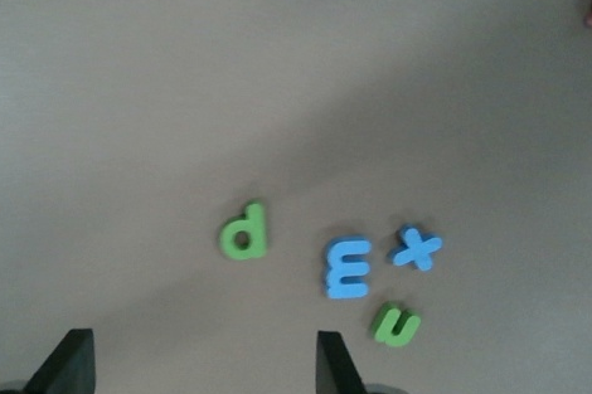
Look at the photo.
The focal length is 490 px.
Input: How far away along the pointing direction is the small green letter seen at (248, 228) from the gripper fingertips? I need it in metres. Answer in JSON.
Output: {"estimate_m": 0.111}
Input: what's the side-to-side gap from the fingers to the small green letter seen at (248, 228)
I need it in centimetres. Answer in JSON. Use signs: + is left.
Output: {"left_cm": -1.8}
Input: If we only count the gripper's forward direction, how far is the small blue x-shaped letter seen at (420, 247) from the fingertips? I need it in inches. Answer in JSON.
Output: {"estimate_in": 4.8}
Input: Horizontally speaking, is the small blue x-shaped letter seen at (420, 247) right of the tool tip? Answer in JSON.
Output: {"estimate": true}
